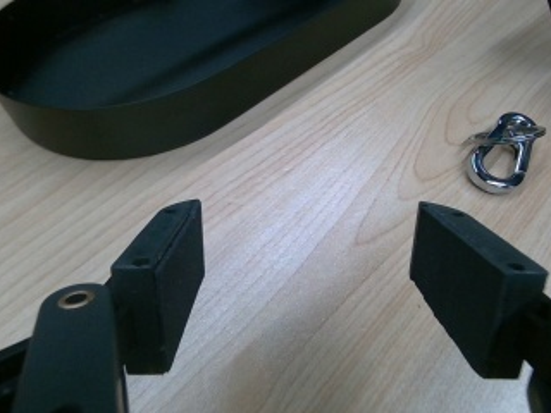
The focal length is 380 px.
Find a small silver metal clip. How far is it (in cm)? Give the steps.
Position in the image: (517, 131)
Opposite edges: (471, 138), (527, 164)
Size in the image = √((527 - 471)² + (164 - 138)²) = 62 px
Actual size ≈ 2.6 cm
Distance from the camera = focal length × actual size / size in the image = 380 × 2.6 / 62 = 15.9 cm
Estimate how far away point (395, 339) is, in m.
0.12
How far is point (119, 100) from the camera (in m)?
0.20
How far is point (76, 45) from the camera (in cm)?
23.7
